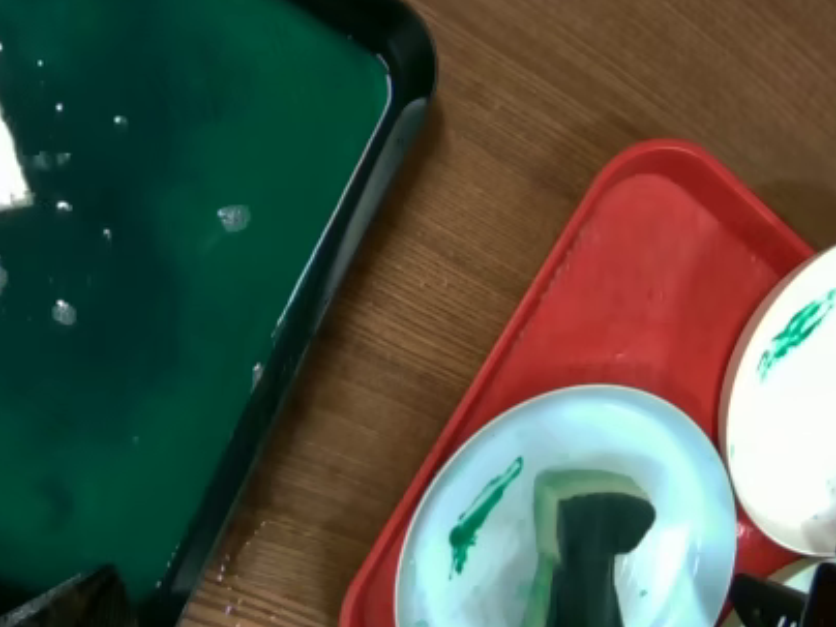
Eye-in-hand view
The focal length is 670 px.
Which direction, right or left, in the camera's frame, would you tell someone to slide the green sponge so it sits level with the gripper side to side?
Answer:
left
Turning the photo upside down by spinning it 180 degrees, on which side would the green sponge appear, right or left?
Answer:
left
